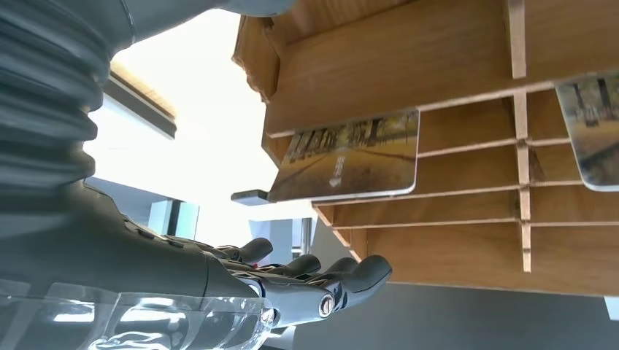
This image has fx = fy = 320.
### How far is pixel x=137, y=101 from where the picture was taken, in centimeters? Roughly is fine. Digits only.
27

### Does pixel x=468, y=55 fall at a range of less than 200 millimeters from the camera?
yes

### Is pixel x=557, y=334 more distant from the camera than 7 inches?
yes

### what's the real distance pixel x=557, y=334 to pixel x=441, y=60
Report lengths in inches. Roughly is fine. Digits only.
10

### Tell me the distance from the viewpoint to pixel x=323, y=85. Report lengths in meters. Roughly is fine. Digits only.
0.15

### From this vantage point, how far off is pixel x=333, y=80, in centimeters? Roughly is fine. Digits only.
14

